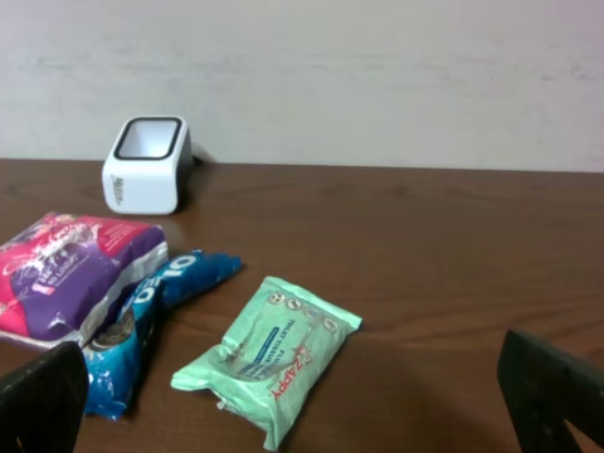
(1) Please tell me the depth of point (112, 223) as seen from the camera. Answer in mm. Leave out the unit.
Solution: 355
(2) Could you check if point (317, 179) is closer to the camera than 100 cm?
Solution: yes
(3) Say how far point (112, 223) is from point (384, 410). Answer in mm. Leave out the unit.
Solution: 268
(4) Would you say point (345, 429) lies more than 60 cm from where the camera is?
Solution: no
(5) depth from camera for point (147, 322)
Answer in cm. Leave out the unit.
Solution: 29
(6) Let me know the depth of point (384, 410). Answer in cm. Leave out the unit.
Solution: 27
